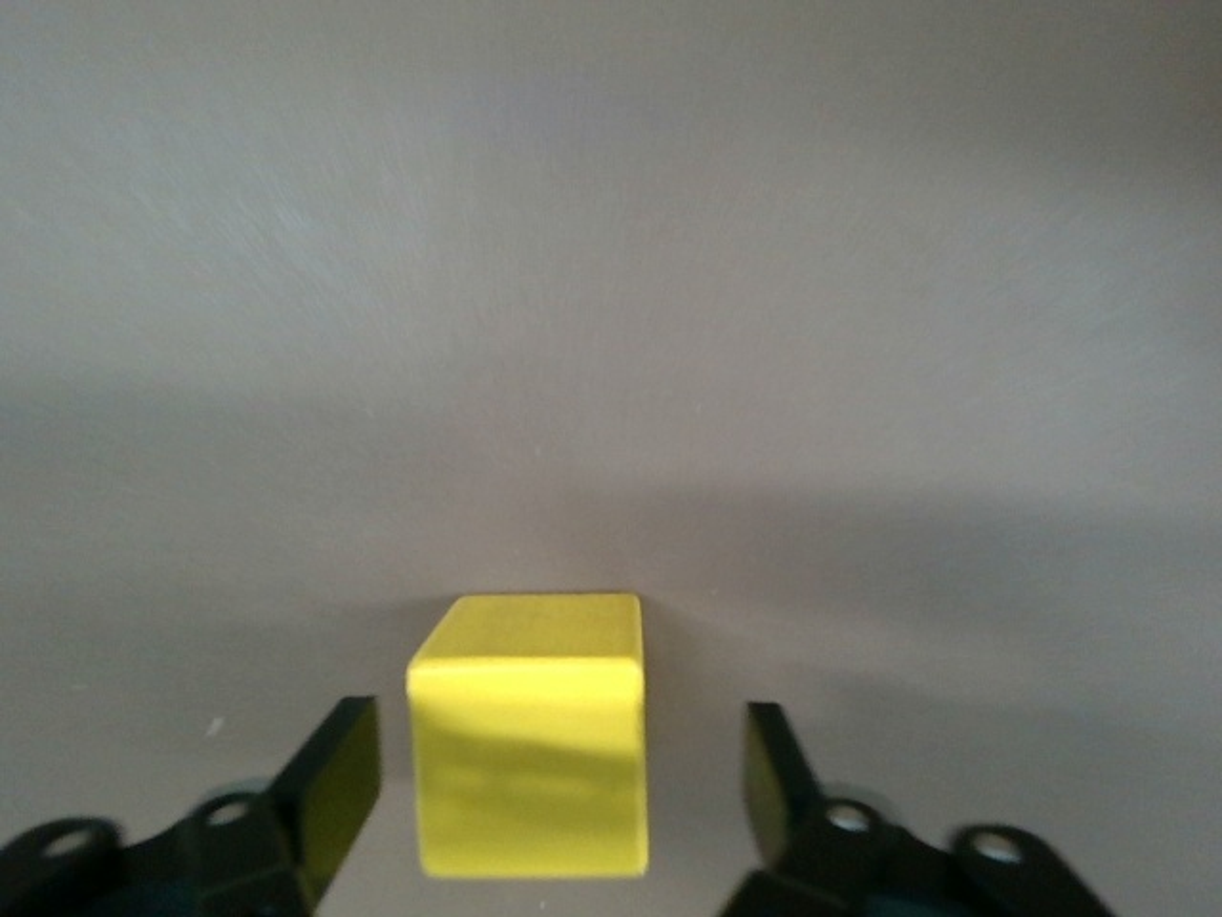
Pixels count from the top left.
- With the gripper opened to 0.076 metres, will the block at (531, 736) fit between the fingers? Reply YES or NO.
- YES
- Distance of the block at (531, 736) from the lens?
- 15.6 centimetres
